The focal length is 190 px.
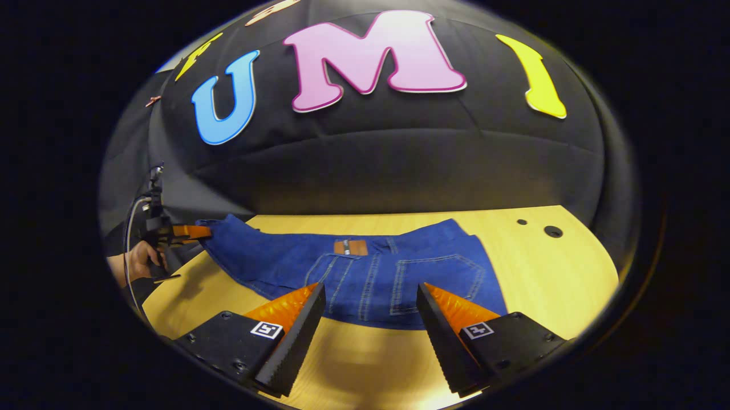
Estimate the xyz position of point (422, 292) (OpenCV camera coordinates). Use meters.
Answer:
(0.044, 0.074, 0.126)

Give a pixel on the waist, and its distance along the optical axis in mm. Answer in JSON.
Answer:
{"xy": [365, 267], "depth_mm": 287}

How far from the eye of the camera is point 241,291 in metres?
0.28

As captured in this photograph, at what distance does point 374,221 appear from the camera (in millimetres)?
463

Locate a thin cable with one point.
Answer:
(128, 250)

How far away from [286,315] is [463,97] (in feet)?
1.41

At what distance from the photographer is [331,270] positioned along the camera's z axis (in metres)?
0.29

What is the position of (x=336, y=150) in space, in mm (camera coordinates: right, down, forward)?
(-66, -147, 380)

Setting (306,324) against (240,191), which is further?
(240,191)

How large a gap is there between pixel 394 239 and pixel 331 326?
210mm

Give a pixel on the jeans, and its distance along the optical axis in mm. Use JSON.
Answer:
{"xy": [342, 265], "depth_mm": 303}

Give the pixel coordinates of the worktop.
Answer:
(547, 267)

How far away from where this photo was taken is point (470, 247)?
26.6 cm

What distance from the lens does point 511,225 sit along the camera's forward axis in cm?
32.2

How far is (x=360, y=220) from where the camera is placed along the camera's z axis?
486 mm

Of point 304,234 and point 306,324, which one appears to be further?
point 304,234

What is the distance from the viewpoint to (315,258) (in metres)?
0.34

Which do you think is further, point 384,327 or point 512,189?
point 512,189

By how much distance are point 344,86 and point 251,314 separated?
0.41 metres

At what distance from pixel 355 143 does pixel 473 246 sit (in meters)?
0.32

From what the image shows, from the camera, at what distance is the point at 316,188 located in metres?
0.47
